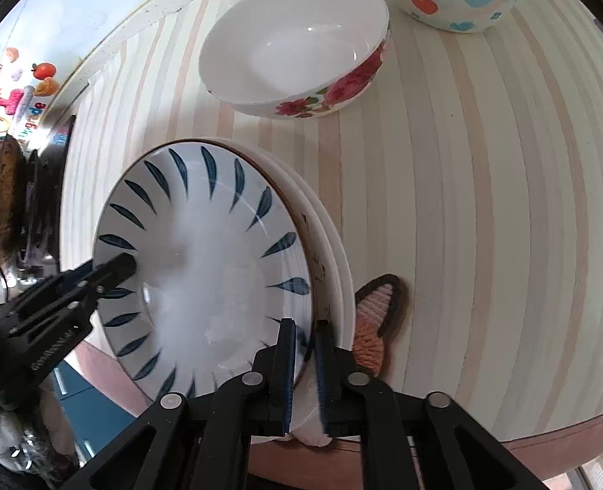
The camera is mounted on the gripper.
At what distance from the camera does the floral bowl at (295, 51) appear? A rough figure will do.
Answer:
16 centimetres
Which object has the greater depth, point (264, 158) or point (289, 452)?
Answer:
Point (289, 452)
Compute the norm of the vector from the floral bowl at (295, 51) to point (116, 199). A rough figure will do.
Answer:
17 centimetres
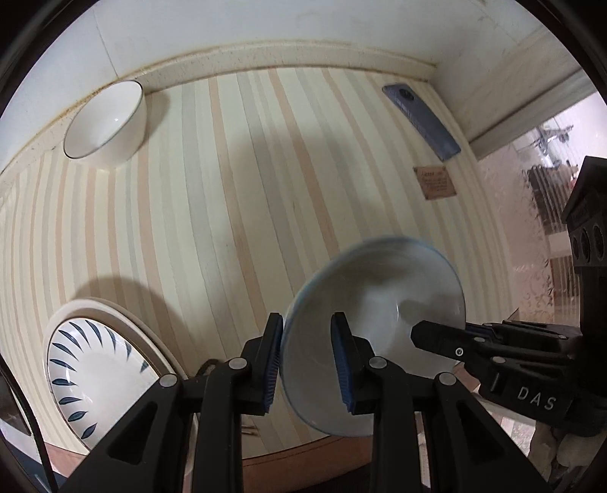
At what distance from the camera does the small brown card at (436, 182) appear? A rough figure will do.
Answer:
27 centimetres
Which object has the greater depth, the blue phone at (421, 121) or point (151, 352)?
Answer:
The blue phone at (421, 121)
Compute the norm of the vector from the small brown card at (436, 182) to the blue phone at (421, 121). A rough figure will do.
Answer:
11 centimetres
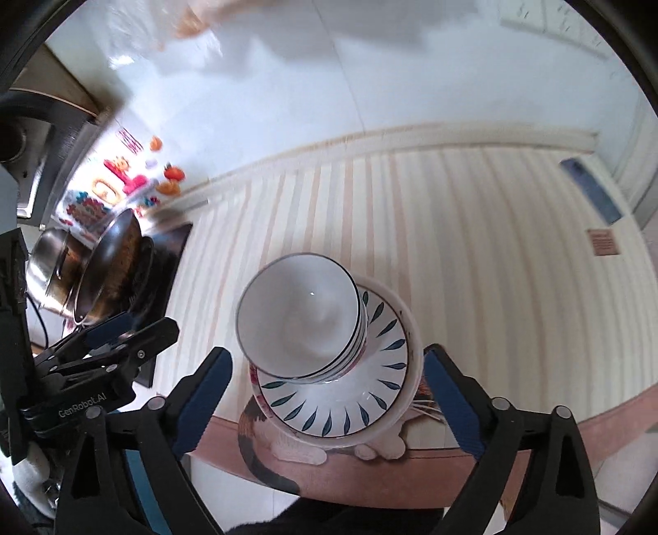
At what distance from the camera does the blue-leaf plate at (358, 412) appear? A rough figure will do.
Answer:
23 centimetres
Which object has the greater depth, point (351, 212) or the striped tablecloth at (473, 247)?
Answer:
Point (351, 212)
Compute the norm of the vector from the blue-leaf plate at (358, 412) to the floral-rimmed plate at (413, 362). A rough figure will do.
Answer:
8 centimetres
